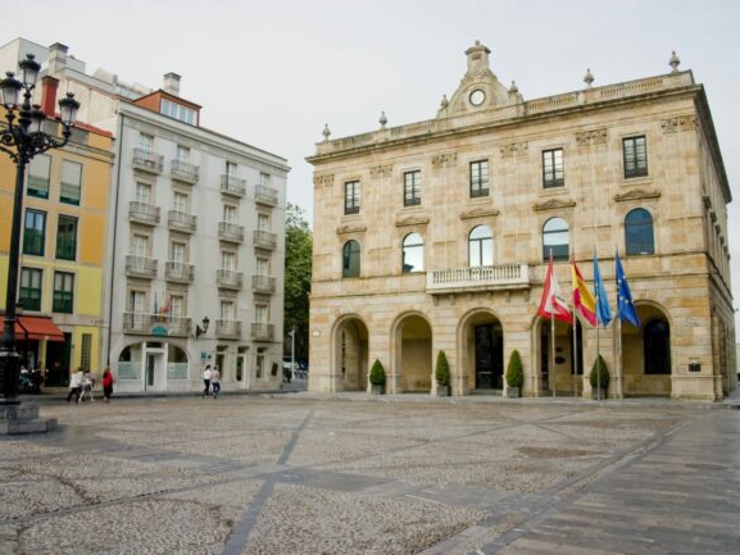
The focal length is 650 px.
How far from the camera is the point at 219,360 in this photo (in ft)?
140

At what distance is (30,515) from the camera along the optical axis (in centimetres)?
651

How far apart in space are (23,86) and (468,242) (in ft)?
75.6

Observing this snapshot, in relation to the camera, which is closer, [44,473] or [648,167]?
[44,473]

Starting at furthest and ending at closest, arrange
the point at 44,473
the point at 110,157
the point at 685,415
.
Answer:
the point at 110,157 > the point at 685,415 > the point at 44,473

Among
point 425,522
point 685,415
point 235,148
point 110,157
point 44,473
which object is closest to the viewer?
point 425,522

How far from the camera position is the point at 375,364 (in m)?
34.7

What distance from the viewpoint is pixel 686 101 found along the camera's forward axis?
29095 mm

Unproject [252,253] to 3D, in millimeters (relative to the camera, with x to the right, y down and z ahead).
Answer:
(-8132, -1680, 45039)

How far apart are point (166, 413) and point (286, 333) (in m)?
50.2

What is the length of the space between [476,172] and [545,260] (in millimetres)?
6249

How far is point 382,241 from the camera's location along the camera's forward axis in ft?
119

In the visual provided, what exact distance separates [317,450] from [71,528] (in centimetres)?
612

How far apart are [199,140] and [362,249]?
1405 centimetres

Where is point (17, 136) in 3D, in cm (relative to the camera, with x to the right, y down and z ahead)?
(-808, -323, 1497)

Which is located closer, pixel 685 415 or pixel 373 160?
pixel 685 415

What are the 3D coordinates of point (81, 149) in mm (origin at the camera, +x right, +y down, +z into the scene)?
(-15900, -7067, 36016)

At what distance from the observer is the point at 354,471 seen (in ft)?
31.3

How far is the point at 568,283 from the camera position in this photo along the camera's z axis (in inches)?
1219

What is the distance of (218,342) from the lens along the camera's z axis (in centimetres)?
4229

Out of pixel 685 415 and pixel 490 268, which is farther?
pixel 490 268

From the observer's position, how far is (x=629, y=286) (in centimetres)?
2900

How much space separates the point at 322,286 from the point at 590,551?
3286cm
